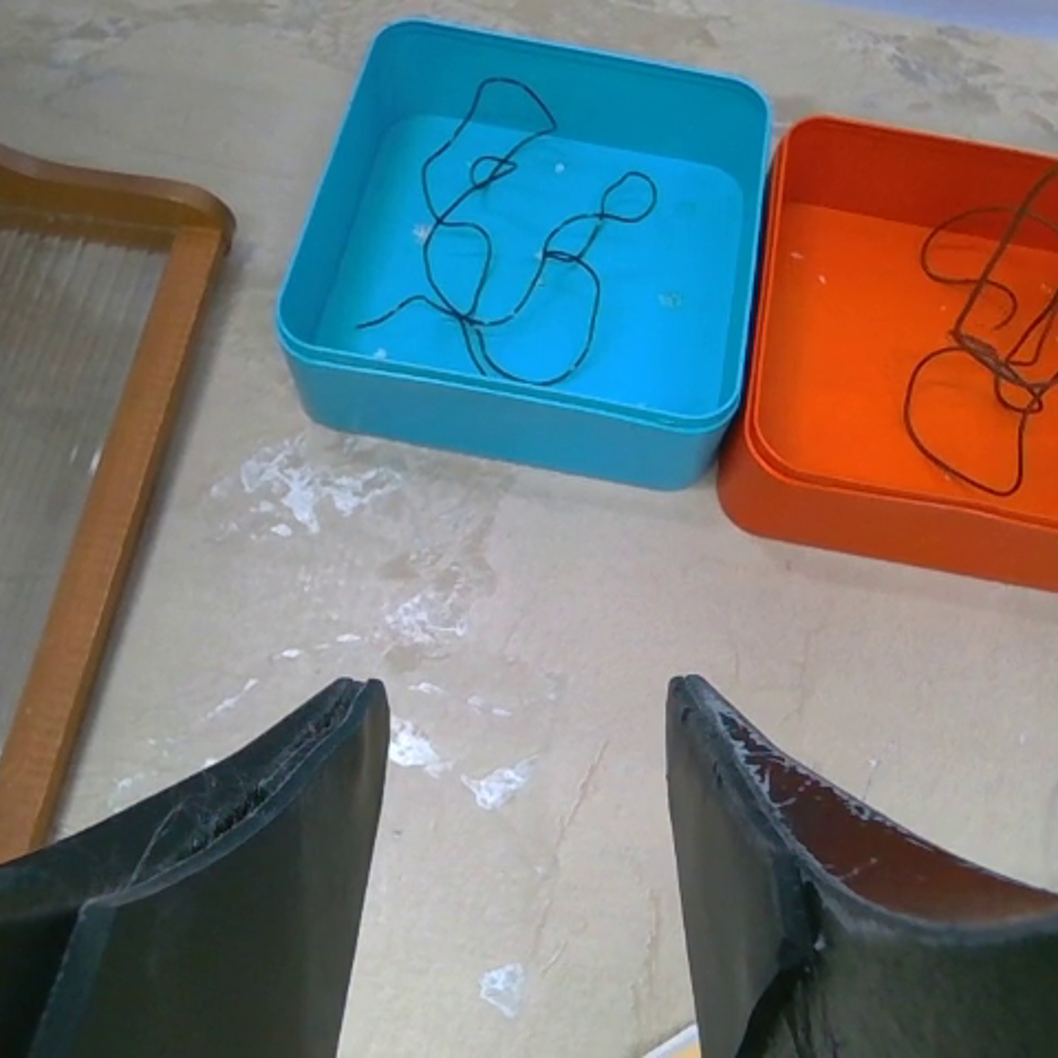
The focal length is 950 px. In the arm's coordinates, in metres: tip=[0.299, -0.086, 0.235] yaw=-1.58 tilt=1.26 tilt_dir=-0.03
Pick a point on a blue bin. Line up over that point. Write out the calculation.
Blue bin: at (653, 120)
Spot straight below the gripper: (507, 856)
Error right in the image ≈ 0.058 m
Error up in the image ≈ 0.335 m
Image right, in the arm's axes = (cos(yaw), sin(yaw)) = (cos(-1.58), sin(-1.58)) = (-0.009, -1.000)
Image up, in the arm's axes = (-sin(yaw), cos(yaw)) = (1.000, -0.009)
Move = error right × image right + error up × image up = 0.058 × (-0.009, -1.000) + 0.335 × (1.000, -0.009) = (0.334, -0.061) m
New position = tip + move = (0.299, -0.086) + (0.334, -0.061) = (0.633, -0.147) m
Length of the move = √(0.334² + (-0.061)²) = 0.340 m
Already lined up (within 0.02 m)? 0.340 ≥ 0.02, so no
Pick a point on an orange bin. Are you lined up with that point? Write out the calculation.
Orange bin: at (829, 483)
Spot straight below the gripper: (507, 856)
Error right in the image ≈ 0.116 m
Error up in the image ≈ 0.129 m
Image right, in the arm's axes = (cos(yaw), sin(yaw)) = (cos(-1.58), sin(-1.58)) = (-0.009, -1.000)
Image up, in the arm's axes = (-sin(yaw), cos(yaw)) = (1.000, -0.009)
Move = error right × image right + error up × image up = 0.116 × (-0.009, -1.000) + 0.129 × (1.000, -0.009) = (0.128, -0.117) m
New position = tip + move = (0.299, -0.086) + (0.128, -0.117) = (0.427, -0.203) m
Length of the move = √(0.128² + (-0.117)²) = 0.173 m
Lined up (within 0.02 m)? 0.173 ≥ 0.02, so no
